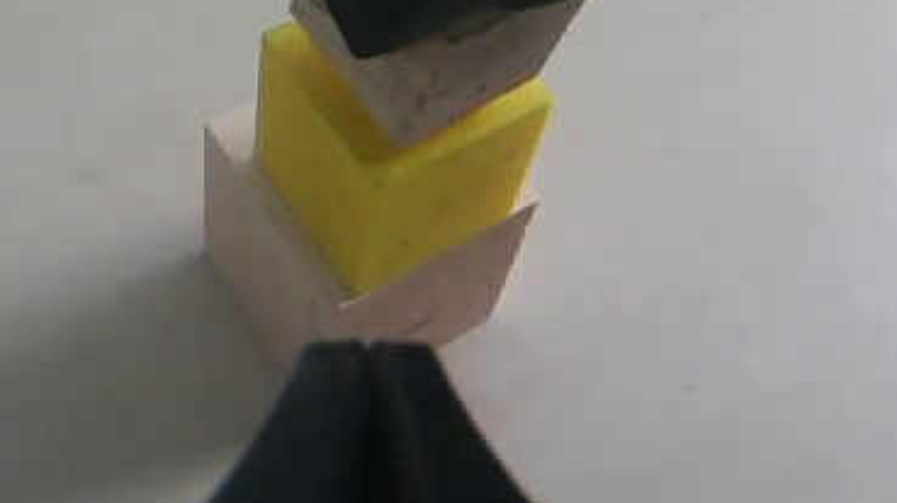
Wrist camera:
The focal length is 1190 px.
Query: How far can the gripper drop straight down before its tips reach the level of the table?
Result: 11.0 inches
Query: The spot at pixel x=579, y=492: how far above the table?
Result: 0.0 inches
